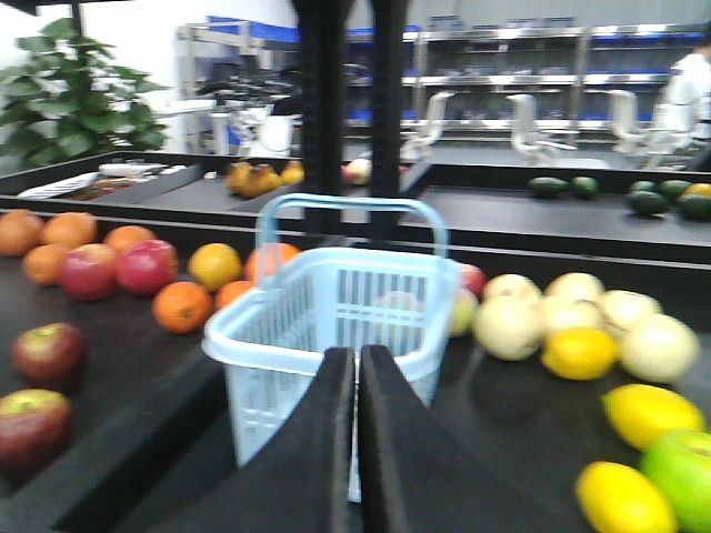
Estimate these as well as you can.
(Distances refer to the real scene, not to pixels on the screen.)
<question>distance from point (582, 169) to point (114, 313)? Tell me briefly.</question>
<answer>The 3D distance between point (582, 169) and point (114, 313) comes to 132.4 cm.</answer>
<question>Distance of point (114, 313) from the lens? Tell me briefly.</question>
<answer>The range from the camera to point (114, 313) is 87.7 cm.</answer>
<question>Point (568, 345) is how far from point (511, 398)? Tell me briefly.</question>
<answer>The distance separating point (511, 398) and point (568, 345) is roughly 9.4 cm.</answer>
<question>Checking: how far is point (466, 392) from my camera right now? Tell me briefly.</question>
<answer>The image puts point (466, 392) at a depth of 65.2 cm.</answer>
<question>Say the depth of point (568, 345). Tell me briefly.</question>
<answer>Point (568, 345) appears at a camera distance of 65.6 cm.</answer>
